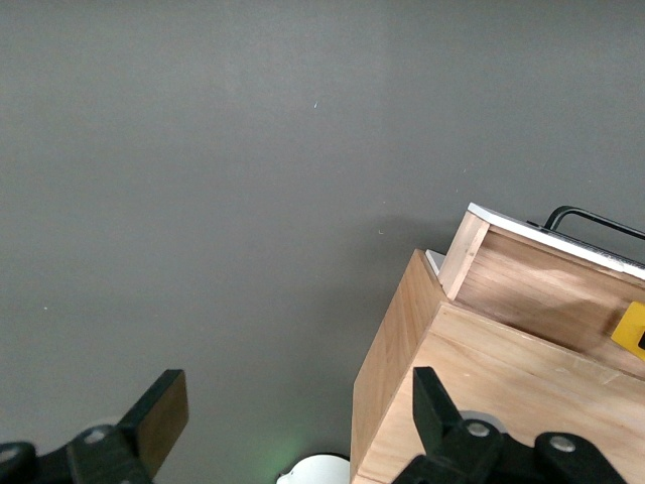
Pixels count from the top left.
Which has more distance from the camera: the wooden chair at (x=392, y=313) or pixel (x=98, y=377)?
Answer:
No wooden chair in this image
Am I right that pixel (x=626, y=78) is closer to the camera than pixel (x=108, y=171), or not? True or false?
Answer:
True
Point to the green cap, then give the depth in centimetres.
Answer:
Not found
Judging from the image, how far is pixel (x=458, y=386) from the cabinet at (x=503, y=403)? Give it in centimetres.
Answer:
5.1 cm
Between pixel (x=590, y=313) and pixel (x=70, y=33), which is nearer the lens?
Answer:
Pixel (x=590, y=313)
